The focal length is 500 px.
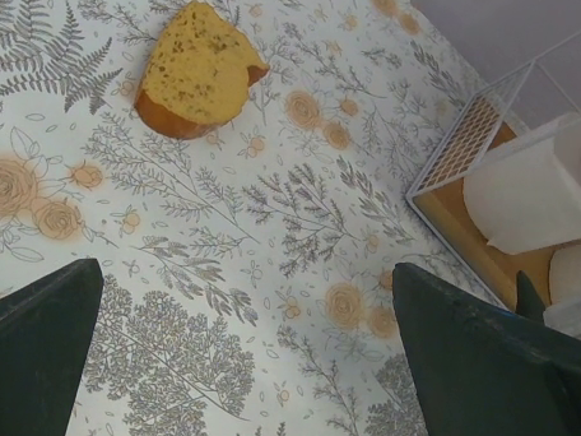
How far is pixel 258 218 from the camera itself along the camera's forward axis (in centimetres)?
41.1

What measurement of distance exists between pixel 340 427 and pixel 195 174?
0.230 metres

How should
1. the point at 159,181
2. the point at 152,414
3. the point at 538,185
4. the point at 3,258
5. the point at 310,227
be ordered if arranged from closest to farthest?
the point at 3,258
the point at 152,414
the point at 159,181
the point at 310,227
the point at 538,185

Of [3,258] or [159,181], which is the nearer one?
[3,258]

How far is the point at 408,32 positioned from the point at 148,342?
1.466 ft

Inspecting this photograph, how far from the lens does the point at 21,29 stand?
0.354m

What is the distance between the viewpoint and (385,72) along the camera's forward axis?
1.770 ft

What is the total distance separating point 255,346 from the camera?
0.379 meters

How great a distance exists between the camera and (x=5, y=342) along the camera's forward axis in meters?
0.090

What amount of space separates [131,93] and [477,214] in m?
0.354

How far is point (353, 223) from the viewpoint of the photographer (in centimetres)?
46.0

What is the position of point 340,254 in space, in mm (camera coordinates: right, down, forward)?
(43, 32, 444)

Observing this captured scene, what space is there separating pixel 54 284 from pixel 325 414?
1.053 feet

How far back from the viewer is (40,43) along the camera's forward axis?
35.8cm

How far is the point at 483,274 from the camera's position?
1.687ft

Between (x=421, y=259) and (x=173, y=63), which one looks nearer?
(x=173, y=63)

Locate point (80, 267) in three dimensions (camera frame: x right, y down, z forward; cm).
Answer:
(-5.7, 1.3, 13.3)

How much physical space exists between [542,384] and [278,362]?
323mm

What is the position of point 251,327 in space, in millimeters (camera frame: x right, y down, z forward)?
(-30, 83, 382)

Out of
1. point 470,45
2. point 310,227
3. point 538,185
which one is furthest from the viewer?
point 470,45

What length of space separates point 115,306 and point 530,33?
534mm

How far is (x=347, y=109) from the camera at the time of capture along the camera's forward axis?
0.496 metres

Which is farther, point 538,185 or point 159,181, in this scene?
point 538,185
